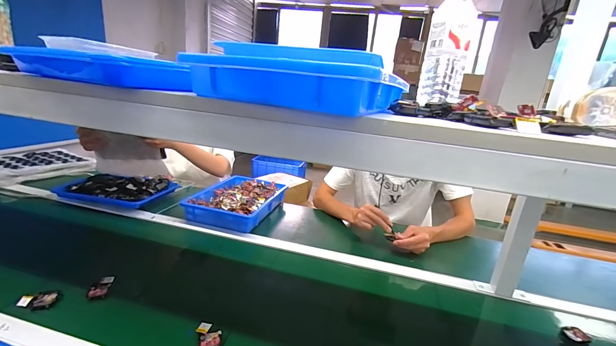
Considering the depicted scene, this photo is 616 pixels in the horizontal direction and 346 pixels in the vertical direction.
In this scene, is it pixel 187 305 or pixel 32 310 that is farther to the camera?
pixel 187 305

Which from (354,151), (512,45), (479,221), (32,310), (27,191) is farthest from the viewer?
(479,221)

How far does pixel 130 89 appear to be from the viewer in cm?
32.9

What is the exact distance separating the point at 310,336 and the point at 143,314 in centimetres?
89.1

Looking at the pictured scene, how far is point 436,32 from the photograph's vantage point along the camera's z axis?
49.3cm

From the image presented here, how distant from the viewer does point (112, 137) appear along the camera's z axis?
0.972m

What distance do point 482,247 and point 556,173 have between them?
76.8cm

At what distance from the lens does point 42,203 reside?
978mm

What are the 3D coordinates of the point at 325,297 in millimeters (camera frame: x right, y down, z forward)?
(82, 571, 1323)

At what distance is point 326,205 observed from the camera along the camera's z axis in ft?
3.408

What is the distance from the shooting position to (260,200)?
100.0 cm

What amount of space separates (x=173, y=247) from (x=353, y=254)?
575 mm

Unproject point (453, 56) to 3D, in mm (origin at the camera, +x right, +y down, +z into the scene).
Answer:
(241, -195, 480)

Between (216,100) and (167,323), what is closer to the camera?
(216,100)

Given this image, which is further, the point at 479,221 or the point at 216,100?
the point at 479,221

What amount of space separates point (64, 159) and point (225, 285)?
0.848 metres

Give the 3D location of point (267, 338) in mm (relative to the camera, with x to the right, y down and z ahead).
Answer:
(-167, 687, 1200)

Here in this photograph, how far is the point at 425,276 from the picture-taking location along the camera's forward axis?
0.758m

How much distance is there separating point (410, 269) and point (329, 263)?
429mm

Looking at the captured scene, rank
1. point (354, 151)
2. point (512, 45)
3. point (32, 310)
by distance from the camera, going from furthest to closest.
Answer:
point (512, 45), point (32, 310), point (354, 151)

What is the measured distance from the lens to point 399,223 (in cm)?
109.2

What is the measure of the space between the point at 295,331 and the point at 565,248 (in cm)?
198.6

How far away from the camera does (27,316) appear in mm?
508
